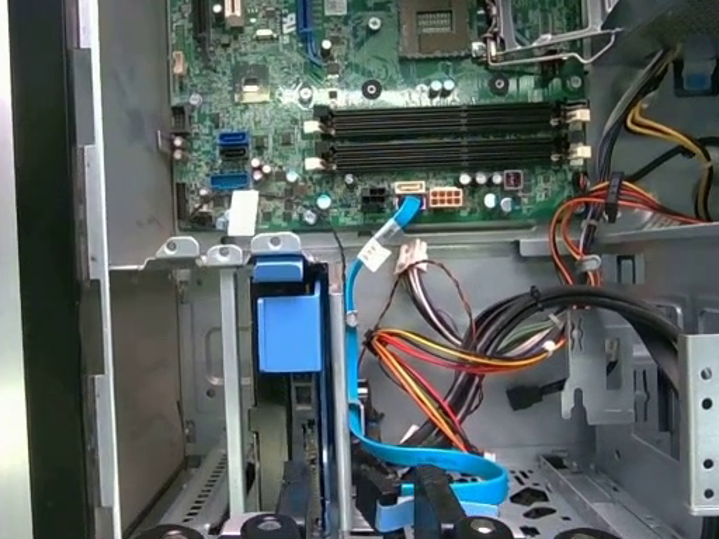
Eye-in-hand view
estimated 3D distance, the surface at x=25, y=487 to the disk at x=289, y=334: 278 mm
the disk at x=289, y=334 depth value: 190 mm
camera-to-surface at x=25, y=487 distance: 347 mm
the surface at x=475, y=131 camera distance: 326 mm
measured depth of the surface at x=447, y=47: 328 mm
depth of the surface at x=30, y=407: 171 mm
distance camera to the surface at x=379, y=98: 329 mm
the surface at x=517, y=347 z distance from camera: 324 mm
